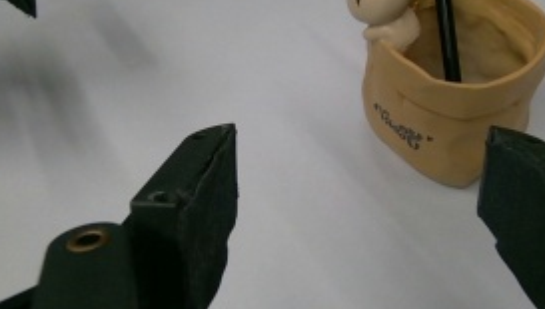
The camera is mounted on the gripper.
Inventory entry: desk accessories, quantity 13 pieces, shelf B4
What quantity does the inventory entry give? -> 13 pieces
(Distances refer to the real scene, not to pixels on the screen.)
Please give distance of the spot at (348,254) from the spot at (260,280). Reply in plain English. -> Roughly 4.5 centimetres in a straight line.
Range to the pot located at (460,96)? Reply in plain English. -> Approximately 16.0 centimetres.
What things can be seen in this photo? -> Tan container, black stick, cream figure, dark gripper jaws
Say the depth of the spot at (348,254). Reply in plain English. -> Roughly 21.3 centimetres from the viewpoint.
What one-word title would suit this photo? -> Workspace
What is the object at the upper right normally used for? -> Holding pens or other small items
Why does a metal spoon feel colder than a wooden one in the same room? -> Metal conducts heat away from your hand faster than wood does.
